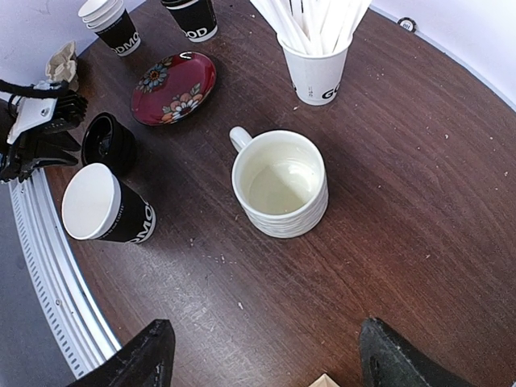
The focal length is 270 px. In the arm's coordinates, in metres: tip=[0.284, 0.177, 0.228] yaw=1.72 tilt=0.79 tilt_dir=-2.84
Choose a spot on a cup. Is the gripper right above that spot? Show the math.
Cup: at (278, 176)
Where the gripper would land: (295, 305)
Error right in the picture ≈ -0.012 m
Error up in the picture ≈ 0.146 m
Picture right, in the arm's axes = (cos(yaw), sin(yaw)) = (cos(1.72), sin(1.72)) = (-0.149, 0.989)
Picture up, in the arm's axes = (-sin(yaw), cos(yaw)) = (-0.989, -0.149)
Move = error right × picture right + error up × picture up = -0.012 × (-0.149, 0.989) + 0.146 × (-0.989, -0.149) = (-0.143, -0.034) m
Target = tip + move = (0.284, 0.177) + (-0.143, -0.034) = (0.141, 0.143) m
Length of the move = √((-0.143)² + (-0.034)²) = 0.147 m
Lined up (within 0.02 m)? 0.147 ≥ 0.02, so no
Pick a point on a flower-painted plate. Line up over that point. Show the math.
Flower-painted plate: at (178, 84)
Where the gripper would land: (295, 305)
Error right in the picture ≈ -0.174 m
Error up in the picture ≈ 0.341 m
Picture right, in the arm's axes = (cos(yaw), sin(yaw)) = (cos(1.72), sin(1.72)) = (-0.149, 0.989)
Picture up, in the arm's axes = (-sin(yaw), cos(yaw)) = (-0.989, -0.149)
Move = error right × picture right + error up × picture up = -0.174 × (-0.149, 0.989) + 0.341 × (-0.989, -0.149) = (-0.311, -0.223) m
Target = tip + move = (0.284, 0.177) + (-0.311, -0.223) = (-0.027, -0.046) m
Length of the move = √((-0.311)² + (-0.223)²) = 0.383 m
Already lined up (within 0.02 m)? 0.383 ≥ 0.02, so no
